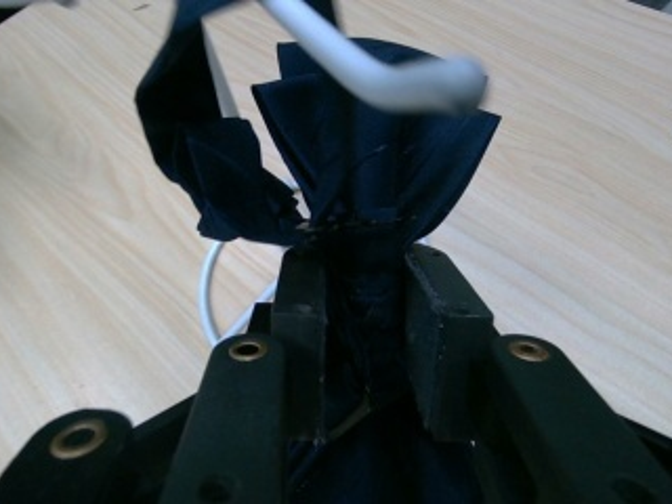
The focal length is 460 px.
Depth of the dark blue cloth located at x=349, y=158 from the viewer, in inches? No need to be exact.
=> 3 in
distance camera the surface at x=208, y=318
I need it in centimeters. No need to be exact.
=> 25 cm
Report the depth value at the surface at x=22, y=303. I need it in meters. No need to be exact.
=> 0.28 m
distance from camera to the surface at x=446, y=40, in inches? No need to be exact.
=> 13 in
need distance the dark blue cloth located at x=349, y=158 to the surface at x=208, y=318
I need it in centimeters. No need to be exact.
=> 19 cm
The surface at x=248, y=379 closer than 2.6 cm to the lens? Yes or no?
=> no
